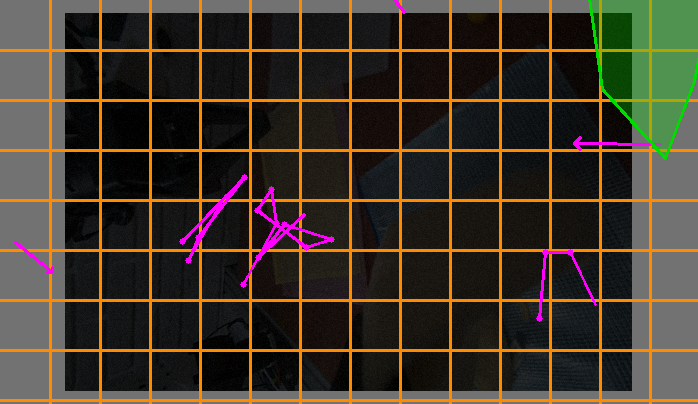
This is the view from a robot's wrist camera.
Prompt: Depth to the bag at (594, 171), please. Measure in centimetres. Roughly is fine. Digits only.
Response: 18

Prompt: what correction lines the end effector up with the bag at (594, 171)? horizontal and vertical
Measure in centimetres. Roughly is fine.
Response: right 16 and up 2

